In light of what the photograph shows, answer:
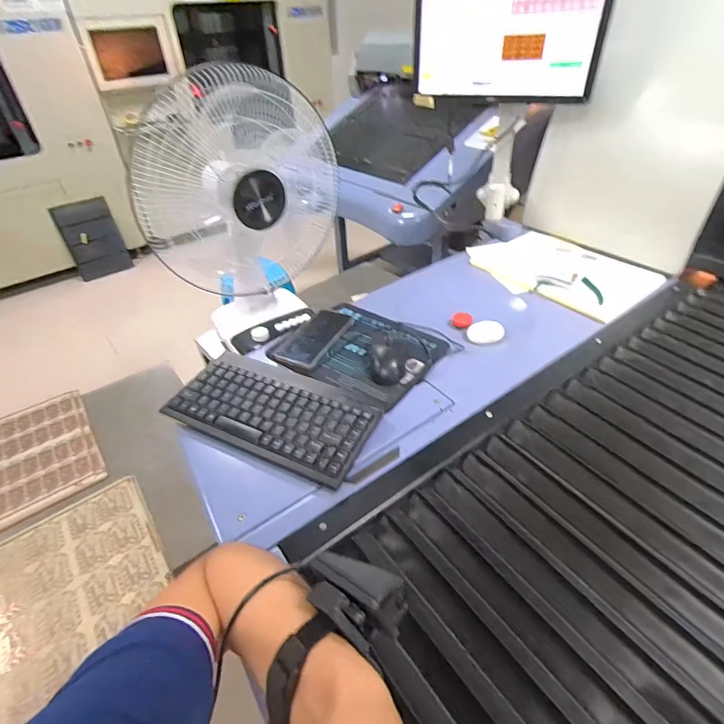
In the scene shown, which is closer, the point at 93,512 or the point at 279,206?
the point at 93,512

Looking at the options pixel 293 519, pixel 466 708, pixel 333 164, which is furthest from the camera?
pixel 333 164

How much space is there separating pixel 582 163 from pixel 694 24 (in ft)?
0.89

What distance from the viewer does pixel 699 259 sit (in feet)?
2.86

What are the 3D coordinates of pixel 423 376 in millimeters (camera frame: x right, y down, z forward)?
(97, 23, 661)

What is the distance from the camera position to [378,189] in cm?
156.1

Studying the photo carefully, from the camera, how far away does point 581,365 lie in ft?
2.20

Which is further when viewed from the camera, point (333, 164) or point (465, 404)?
point (333, 164)

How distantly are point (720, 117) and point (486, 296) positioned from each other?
0.53 m

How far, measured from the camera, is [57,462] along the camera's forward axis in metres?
0.89

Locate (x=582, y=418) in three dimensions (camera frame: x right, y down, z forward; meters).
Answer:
(0.313, 0.079, 0.597)

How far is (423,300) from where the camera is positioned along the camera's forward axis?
0.85 meters

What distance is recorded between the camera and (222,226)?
108.6 centimetres

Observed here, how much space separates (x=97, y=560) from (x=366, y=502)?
0.54 m

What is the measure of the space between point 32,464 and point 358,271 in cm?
124.2

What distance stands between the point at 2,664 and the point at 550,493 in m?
0.80

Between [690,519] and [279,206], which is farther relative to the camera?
[279,206]

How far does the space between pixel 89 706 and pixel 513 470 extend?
46.6 centimetres

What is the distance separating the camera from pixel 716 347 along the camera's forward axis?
72.2 centimetres

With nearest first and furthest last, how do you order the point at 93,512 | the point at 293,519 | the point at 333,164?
the point at 293,519 → the point at 93,512 → the point at 333,164

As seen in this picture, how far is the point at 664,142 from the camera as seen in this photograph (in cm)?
85.7

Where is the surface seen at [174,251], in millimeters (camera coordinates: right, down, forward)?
(-449, -264, 1001)

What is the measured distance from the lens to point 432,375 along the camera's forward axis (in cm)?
66.5
